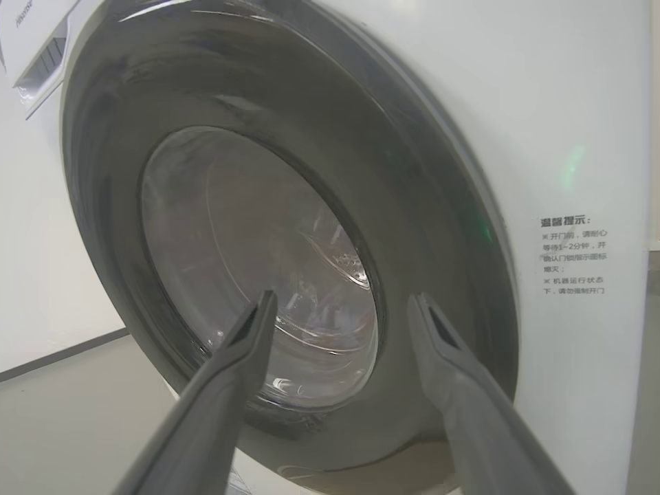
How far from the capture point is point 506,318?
0.182 m

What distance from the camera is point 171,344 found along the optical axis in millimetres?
422

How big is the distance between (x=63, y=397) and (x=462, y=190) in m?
1.546

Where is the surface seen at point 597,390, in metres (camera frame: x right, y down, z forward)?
(0.163, 0.087, 0.194)

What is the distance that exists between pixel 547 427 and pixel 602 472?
0.162ft

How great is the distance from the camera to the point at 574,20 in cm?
14.4

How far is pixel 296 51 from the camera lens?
0.176 metres

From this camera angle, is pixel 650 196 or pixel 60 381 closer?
pixel 650 196

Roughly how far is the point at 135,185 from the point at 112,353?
4.539 ft

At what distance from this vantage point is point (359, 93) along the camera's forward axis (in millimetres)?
168

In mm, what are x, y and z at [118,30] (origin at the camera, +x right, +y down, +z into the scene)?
(-141, -144, 230)

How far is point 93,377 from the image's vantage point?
4.122 feet

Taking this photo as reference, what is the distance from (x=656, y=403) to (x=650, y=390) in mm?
30

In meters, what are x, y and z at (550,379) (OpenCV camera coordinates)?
(0.140, 0.084, 0.206)

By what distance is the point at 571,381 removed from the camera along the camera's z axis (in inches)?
7.88

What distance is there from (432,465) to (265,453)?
21.9 cm

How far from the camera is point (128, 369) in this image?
1.233 metres

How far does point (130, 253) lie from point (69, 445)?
0.929 m

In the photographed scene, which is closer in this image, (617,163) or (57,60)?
(617,163)

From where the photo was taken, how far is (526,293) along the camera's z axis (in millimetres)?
194

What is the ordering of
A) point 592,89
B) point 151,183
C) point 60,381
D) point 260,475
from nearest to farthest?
point 592,89 < point 151,183 < point 260,475 < point 60,381

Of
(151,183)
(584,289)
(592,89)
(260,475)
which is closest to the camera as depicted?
(592,89)
